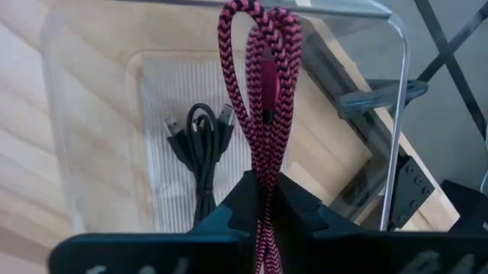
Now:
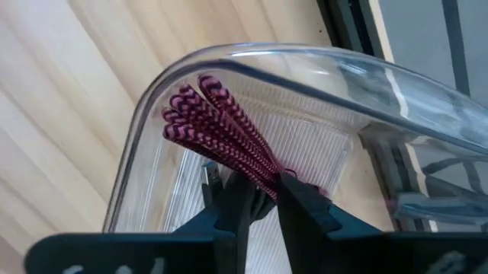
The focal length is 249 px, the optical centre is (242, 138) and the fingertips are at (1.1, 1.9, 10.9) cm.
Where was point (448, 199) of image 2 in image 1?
[385, 87]
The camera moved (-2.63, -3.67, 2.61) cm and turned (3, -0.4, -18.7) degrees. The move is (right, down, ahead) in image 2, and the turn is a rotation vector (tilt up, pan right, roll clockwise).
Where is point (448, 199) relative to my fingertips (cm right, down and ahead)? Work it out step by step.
Match in image 1: (385, 87)
Lens distortion: small
With the camera's turn undone = (385, 87) rotated by (-3, 0.4, 18.7) degrees = (393, 149)
Parallax in x = 393 − 448 = -55 px
Pixels from centre = 393 − 242 = 151 px
Depth = (focal length × move right − pixels from centre × move ahead) ÷ parallax = (249 × (-2.63) − 151 × 2.61) ÷ (-55) = (-654.87 − 394.11) ÷ (-55) = -1048.98 ÷ (-55) = 19.1 cm
Right of the camera ≈ 16.1 cm
Down from the camera ≈ 4.8 cm
From the fingertips = (right, down, depth) − fingertips = (16.1, 4.8, 19.1) − (1.1, 1.9, 10.9) = (15.0, 2.9, 8.2) cm
Between the fingers? no
